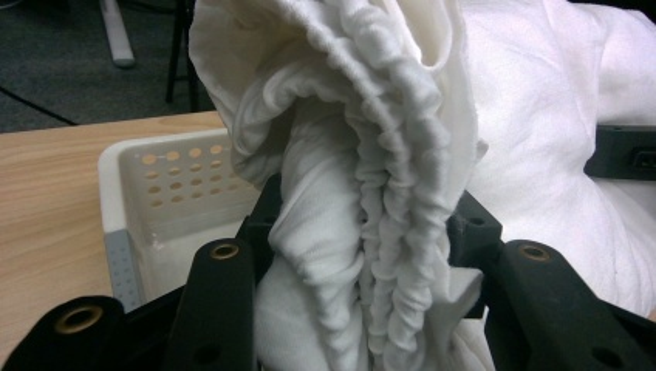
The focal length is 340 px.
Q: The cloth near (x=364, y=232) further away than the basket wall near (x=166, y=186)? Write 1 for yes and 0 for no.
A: 0
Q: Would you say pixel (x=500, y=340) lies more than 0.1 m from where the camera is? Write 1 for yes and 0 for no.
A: 0
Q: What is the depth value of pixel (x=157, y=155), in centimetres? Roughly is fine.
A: ~23 cm.
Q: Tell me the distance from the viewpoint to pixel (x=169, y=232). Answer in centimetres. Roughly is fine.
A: ~27 cm.
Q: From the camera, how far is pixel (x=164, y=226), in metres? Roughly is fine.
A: ~0.27 m.
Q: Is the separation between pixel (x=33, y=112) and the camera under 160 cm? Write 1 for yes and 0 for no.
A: 1
